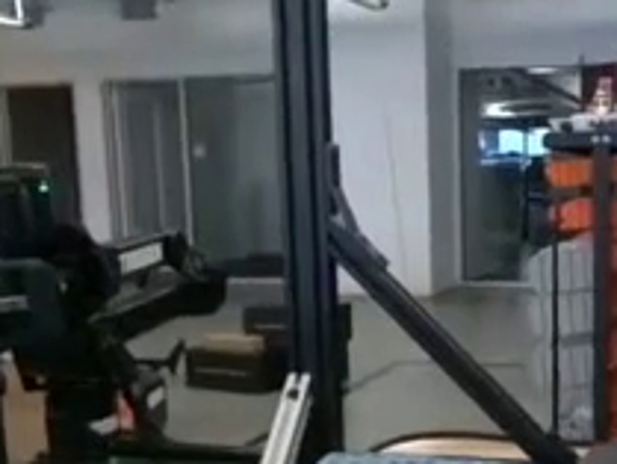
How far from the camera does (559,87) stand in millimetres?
4406

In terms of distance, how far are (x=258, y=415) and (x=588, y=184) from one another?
64.97 inches

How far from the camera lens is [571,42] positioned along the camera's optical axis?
438.0 cm

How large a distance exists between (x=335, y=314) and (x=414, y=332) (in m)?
0.074

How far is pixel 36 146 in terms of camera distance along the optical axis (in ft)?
16.308

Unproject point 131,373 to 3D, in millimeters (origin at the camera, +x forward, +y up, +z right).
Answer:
(890, -126, -150)

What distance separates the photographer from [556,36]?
441.0 cm

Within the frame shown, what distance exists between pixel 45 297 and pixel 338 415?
23.7cm

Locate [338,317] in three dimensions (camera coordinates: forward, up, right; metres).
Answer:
(0.789, -0.070, 0.026)

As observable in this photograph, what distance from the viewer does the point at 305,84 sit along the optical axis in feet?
2.525

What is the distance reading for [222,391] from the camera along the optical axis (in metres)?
3.729

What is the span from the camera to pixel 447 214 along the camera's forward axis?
4568mm

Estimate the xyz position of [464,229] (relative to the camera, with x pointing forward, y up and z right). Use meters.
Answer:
(4.563, 0.017, 0.750)

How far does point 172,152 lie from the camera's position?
4.844 m

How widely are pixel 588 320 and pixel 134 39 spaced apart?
10.355 feet

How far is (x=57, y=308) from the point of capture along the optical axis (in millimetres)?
794

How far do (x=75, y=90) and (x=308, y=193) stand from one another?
4.337 meters
